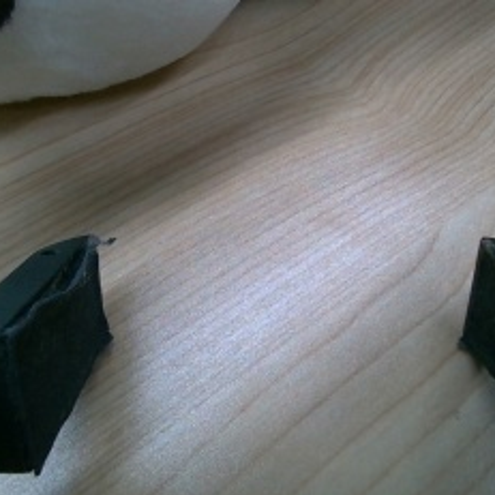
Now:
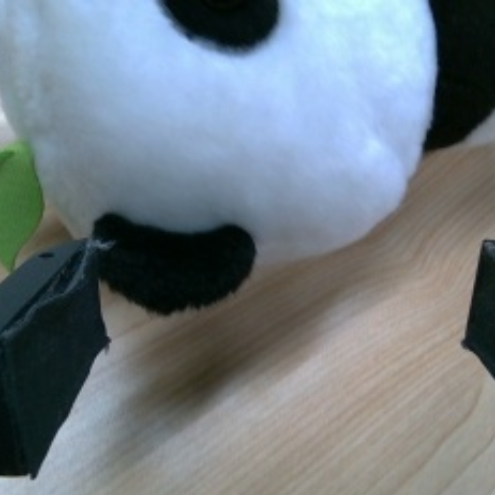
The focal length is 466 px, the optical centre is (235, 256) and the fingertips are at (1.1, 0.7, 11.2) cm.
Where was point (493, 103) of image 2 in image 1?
out of view
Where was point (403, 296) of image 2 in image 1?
[335, 128]
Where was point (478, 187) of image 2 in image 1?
[454, 1]
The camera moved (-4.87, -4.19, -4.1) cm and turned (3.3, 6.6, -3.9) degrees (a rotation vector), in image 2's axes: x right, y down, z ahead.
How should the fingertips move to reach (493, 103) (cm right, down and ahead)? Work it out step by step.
Match in image 1: out of view, so can't triangulate
Estimated depth: about 13.1 cm
Right of the camera = (x - centre x) * depth / focal length = (493 - 235) * 13.1 / 466 = 7.3 cm
Down from the camera = (y - centre y) * depth / focal length = (103 - 256) * 13.1 / 466 = -4.3 cm
From the fingertips = (right, down, depth) - fingertips = (7.3, -4.3, 13.1) - (1.1, 0.7, 11.2) = (6.2, -5.0, 1.9) cm
Would closing now pinch that exact spot? no
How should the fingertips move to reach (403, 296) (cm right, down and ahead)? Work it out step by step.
Match in image 1: (335, 128)
Lens distortion: small
Without the rotation = (335, 128) rotated by (-3.3, -6.6, 3.9) degrees = (286, 164)
Parallax in y = 164 - 296 = -132 px
Pixels from centre = 164 - 256 = -92 px
Depth = (focal length * move down - pixels from centre * move ahead) / parallax = (466 * (-4.19) - (-92) * (-4.1)) / (-132) = (-1952.54 - 377.2) / (-132) = -2329.74 / (-132) = 17.6 cm
Right of the camera = (x - centre x) * depth / focal length = (403 - 235) * 17.6 / 466 = 6.3 cm
Down from the camera = (y - centre y) * depth / focal length = (296 - 256) * 17.6 / 466 = 1.5 cm
From the fingertips = (right, down, depth) - fingertips = (6.3, 1.5, 17.6) - (1.1, 0.7, 11.2) = (5.2, 0.8, 6.4) cm
Would closing now pinch that exact spot? no
